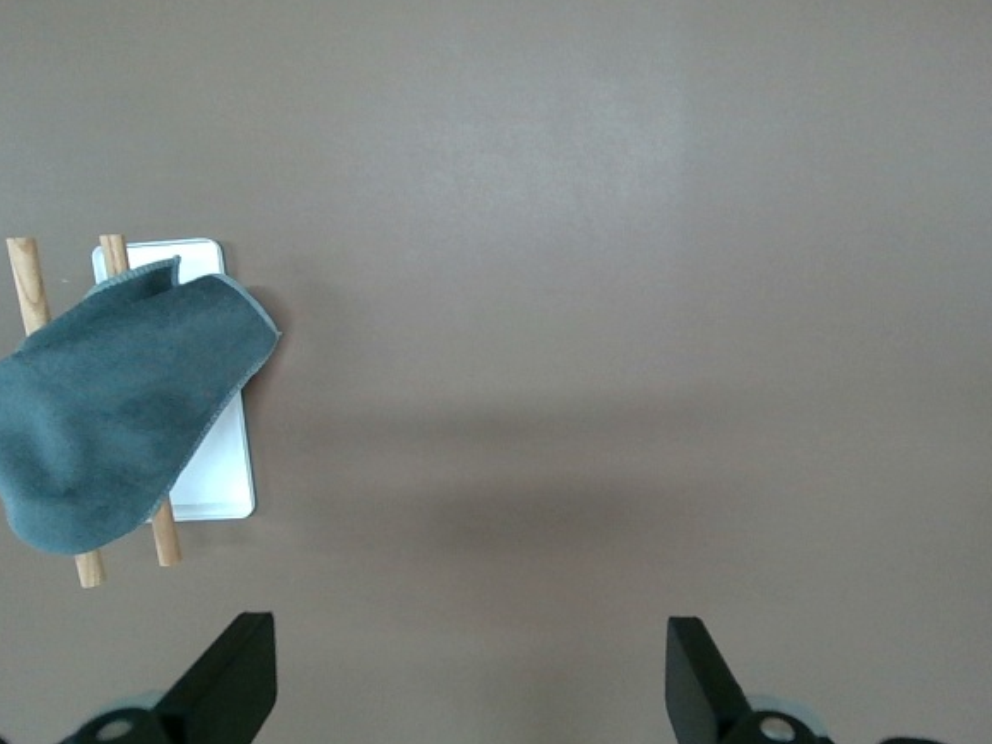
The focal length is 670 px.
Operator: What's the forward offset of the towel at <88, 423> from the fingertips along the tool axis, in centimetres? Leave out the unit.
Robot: 27.4
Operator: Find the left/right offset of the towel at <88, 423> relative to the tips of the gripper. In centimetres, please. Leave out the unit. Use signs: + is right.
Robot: -27.5
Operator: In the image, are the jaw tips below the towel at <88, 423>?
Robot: yes
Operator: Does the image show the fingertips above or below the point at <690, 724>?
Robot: above
